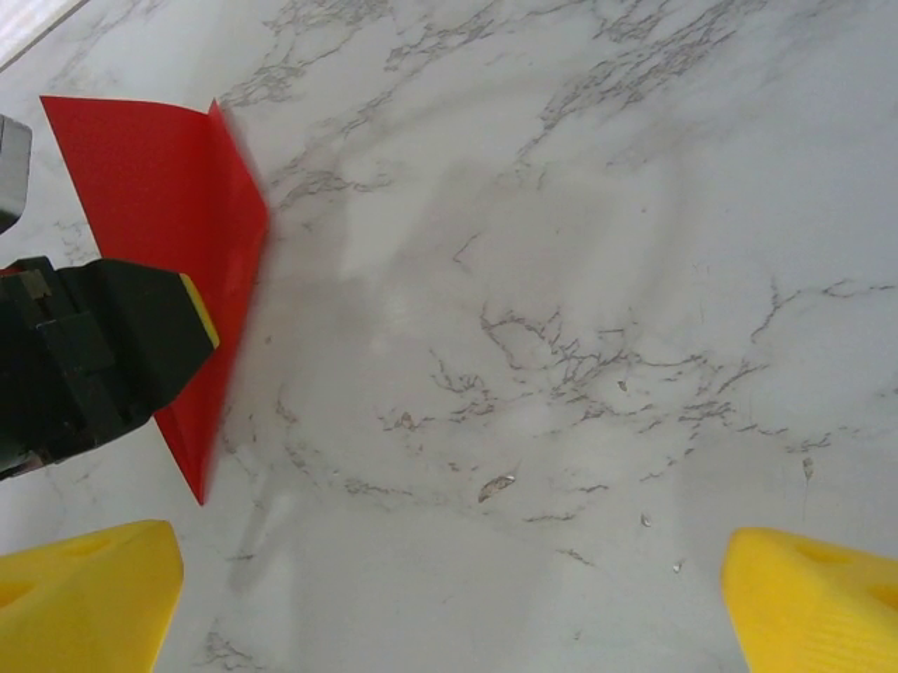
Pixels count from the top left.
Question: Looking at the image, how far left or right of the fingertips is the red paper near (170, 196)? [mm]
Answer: left by 140 millimeters

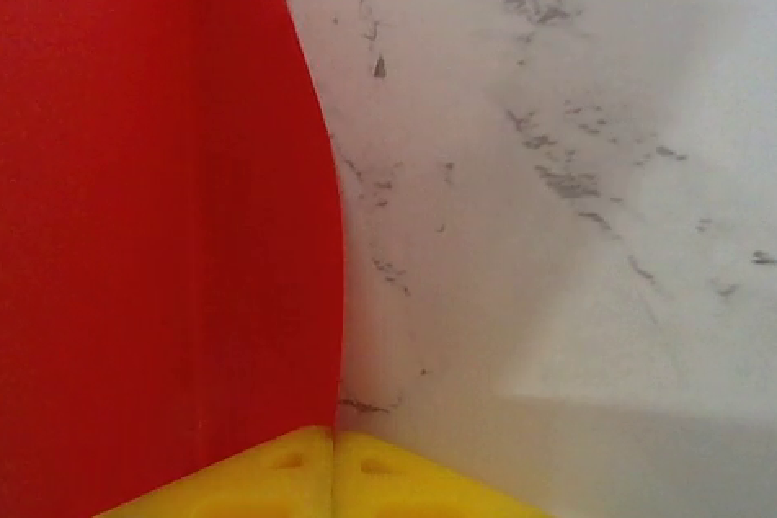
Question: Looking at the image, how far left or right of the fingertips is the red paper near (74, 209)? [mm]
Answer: left by 36 millimeters

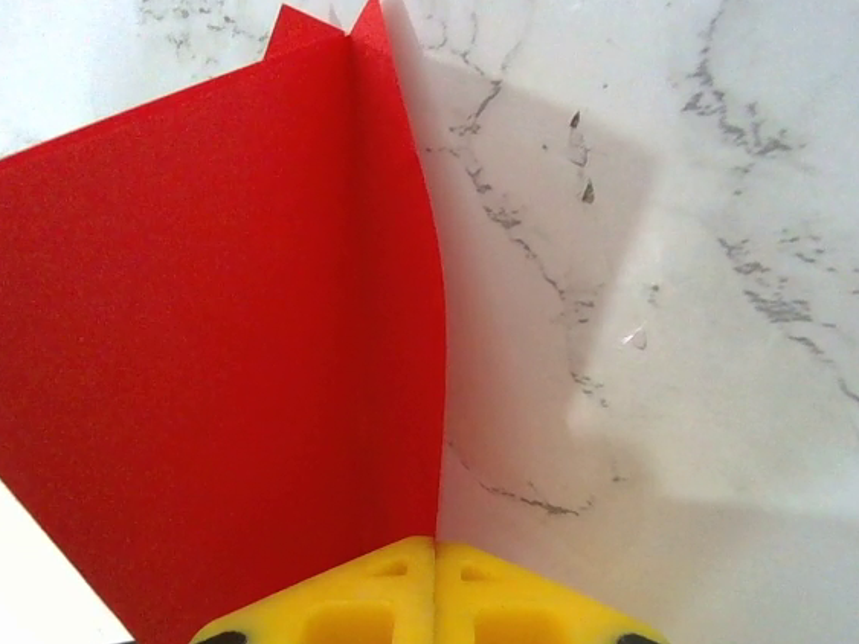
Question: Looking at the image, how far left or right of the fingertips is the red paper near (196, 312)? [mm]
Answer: left by 35 millimeters

